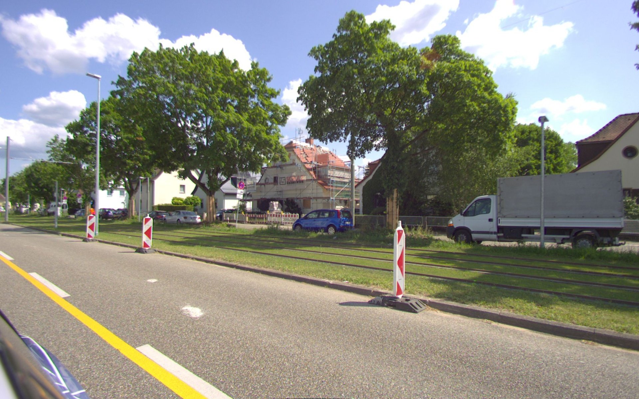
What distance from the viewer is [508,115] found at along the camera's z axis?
13455mm

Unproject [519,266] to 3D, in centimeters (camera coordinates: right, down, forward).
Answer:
(540, 175, 878)

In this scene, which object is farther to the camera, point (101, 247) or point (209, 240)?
point (209, 240)

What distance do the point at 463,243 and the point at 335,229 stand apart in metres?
7.45

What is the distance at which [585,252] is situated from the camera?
10132 millimetres

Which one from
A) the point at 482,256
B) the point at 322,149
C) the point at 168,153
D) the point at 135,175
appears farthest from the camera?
the point at 322,149

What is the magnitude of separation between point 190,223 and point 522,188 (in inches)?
1033

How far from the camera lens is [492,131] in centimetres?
1349

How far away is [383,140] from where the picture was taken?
2063 centimetres

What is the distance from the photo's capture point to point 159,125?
2366 centimetres

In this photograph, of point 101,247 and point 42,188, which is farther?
point 42,188

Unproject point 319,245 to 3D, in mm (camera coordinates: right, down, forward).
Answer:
(237, 1982, 14372)

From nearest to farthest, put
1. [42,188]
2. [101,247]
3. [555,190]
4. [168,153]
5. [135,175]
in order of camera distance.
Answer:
[555,190], [101,247], [168,153], [135,175], [42,188]

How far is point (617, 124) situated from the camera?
23735mm

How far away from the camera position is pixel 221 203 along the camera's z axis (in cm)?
5017

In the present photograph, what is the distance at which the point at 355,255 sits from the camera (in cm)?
1095

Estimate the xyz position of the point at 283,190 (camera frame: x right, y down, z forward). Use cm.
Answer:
(-379, -92, 4011)

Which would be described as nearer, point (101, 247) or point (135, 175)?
point (101, 247)

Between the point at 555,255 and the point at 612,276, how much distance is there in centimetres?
307

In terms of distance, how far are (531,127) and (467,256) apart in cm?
3584

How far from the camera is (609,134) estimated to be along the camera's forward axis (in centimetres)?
2345

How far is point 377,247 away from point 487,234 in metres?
4.50

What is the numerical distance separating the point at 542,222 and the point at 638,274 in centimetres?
476
